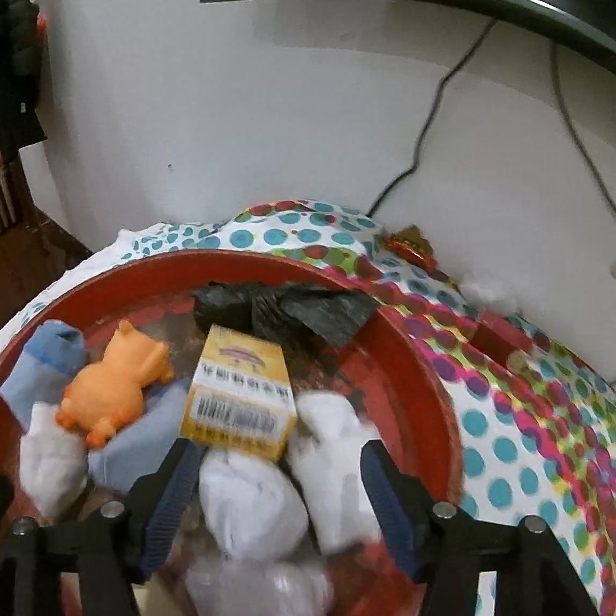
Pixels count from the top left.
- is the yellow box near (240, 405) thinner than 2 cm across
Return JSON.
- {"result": false}
